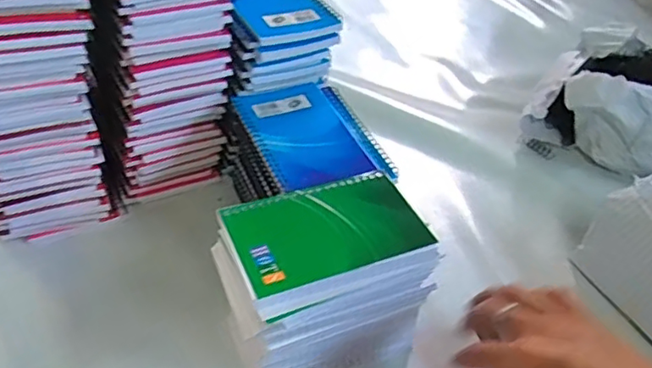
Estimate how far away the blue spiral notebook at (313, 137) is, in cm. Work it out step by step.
Edges: (232, 99), (397, 177)
Actual span ≈ 15.3 cm
Span in the image = √((397 - 232)² + (177 - 99)²) = 183 px
Focal length ≈ 580 px
Depth = focal length × actual span / span in the image = 580 × 15.3 / 183 = 48.5 cm
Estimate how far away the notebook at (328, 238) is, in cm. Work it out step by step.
Edges: (236, 267), (412, 208)
Actual span ≈ 12.6 cm
Span in the image = √((412 - 236)² + (267 - 208)²) = 186 px
Depth = focal length × actual span / span in the image = 580 × 12.6 / 186 = 39.3 cm
